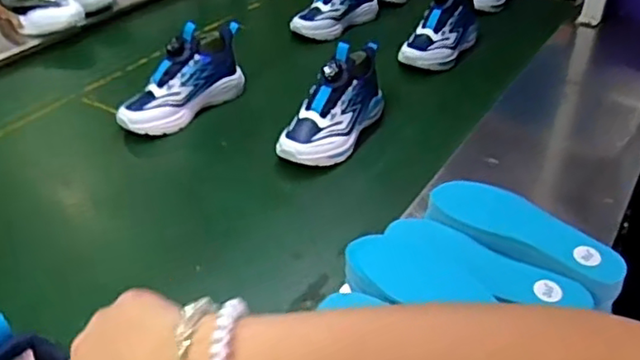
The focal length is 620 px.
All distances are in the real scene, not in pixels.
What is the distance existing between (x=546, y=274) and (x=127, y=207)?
0.525 meters

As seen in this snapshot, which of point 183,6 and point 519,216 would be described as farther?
point 183,6

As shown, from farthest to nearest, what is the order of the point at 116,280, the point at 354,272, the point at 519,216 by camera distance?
the point at 116,280
the point at 519,216
the point at 354,272

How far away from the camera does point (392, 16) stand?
130.3cm

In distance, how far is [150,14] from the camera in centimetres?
131.5

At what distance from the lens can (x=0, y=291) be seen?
2.357 feet

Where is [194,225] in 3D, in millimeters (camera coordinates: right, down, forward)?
(-157, 58, 793)

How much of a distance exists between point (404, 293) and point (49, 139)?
2.076 feet

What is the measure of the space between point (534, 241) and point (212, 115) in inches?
22.30

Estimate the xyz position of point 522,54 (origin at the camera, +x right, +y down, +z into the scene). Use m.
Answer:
(0.366, -0.227, 1.110)

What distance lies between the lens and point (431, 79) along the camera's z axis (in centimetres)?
107.2

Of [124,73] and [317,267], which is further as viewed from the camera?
[124,73]

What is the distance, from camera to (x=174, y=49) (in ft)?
3.075

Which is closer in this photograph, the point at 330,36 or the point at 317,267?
the point at 317,267

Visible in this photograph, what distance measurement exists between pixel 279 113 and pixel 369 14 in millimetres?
374

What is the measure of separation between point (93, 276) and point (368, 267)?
13.83 inches

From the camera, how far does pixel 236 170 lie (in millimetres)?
886

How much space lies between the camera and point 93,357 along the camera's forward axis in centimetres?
36.1

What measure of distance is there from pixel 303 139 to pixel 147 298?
0.516 meters

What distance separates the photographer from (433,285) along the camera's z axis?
563mm

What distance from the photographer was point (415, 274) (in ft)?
1.888

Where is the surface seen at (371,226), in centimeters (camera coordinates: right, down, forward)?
(6.5, 5.8, 77.6)

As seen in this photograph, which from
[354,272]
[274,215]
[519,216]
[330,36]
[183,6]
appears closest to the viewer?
[354,272]
